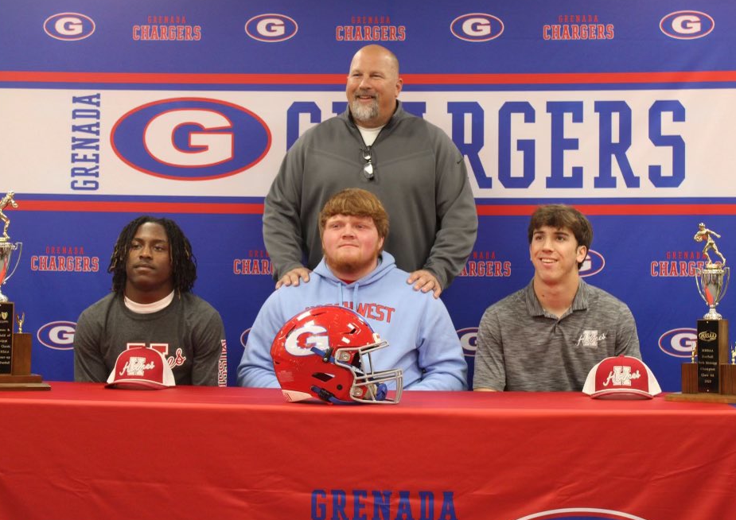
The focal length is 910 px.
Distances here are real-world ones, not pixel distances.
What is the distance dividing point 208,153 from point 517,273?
58.7 inches

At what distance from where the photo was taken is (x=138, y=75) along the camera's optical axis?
162 inches

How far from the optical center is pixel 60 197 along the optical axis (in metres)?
4.09

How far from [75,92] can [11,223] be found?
0.66 m

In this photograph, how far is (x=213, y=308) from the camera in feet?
12.0

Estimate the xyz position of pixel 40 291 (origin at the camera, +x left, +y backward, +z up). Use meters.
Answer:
(1.46, -4.06, -0.14)

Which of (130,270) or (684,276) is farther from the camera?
(684,276)

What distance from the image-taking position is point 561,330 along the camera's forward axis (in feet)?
10.3

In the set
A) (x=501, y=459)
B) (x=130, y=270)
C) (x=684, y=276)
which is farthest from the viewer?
(x=684, y=276)

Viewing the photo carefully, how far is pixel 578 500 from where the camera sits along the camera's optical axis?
203 centimetres

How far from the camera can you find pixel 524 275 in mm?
3990

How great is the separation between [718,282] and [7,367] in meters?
1.89

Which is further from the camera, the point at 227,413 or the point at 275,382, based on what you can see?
the point at 275,382

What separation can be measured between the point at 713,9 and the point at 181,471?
124 inches

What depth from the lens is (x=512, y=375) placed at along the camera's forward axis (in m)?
3.15

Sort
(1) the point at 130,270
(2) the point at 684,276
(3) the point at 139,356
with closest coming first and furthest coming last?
(3) the point at 139,356 < (1) the point at 130,270 < (2) the point at 684,276

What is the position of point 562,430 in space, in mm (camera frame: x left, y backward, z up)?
(-436, -2026, -382)

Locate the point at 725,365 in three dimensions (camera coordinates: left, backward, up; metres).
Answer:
(-0.89, -2.24, -0.26)

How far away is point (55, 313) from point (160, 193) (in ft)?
2.33

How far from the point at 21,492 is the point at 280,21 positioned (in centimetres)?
258

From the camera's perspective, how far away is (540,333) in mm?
3137

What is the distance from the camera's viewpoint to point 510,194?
402 cm

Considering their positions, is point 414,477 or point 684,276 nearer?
point 414,477
